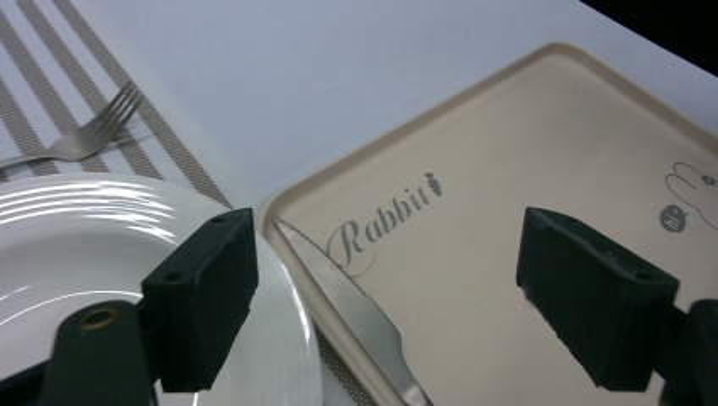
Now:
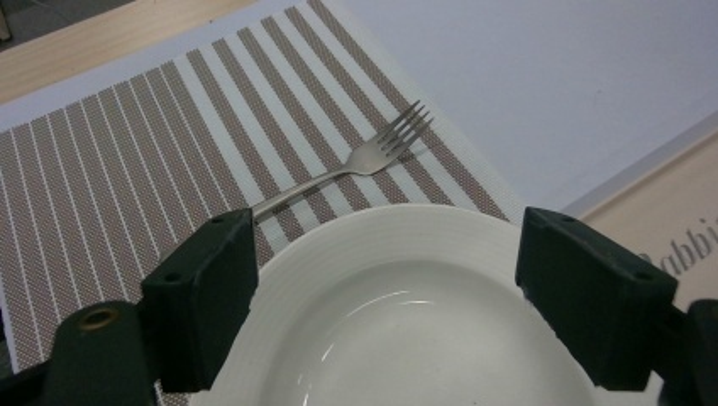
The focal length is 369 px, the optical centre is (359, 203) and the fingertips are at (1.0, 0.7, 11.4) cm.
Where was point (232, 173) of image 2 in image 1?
out of view
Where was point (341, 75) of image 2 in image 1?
[67, 61]
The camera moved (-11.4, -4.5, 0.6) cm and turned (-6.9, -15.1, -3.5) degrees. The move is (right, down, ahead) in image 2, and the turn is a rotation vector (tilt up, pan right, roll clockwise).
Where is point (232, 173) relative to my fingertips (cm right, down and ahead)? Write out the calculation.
Match in image 1: out of view, so can't triangulate
Depth ~ 25.1 cm
Right of the camera = (x - centre x) * depth / focal length = (232 - 359) * 25.1 / 369 = -8.6 cm
Down from the camera = (y - centre y) * depth / focal length = (173 - 203) * 25.1 / 369 = -2.0 cm
From the fingertips = (right, down, depth) - fingertips = (-8.6, -2.0, 25.1) - (1.0, 0.7, 11.4) = (-9.6, -2.7, 13.7) cm
Between the fingers? no
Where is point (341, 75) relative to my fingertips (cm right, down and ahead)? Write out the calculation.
Match in image 1: (67, 61)
Lens distortion: small
Corrected for the turn = (67, 61) rotated by (6.9, 15.1, 3.5) degrees = (199, 20)
Disparity in x = 199 - 341 = -142 px
Pixels from centre = 199 - 359 = -160 px
Depth = (focal length * move right - pixels from centre * move ahead) / disparity = (369 * (-11.4) - (-160) * 0.6) / (-142) = (-4206.6 - (-96)) / (-142) = -4110.6 / (-142) = 28.9 cm
Right of the camera = (x - centre x) * depth / focal length = (341 - 359) * 28.9 / 369 = -1.4 cm
Down from the camera = (y - centre y) * depth / focal length = (75 - 203) * 28.9 / 369 = -10.0 cm
From the fingertips = (right, down, depth) - fingertips = (-1.4, -10.0, 28.9) - (1.0, 0.7, 11.4) = (-2.4, -10.7, 17.5) cm
Between the fingers? no
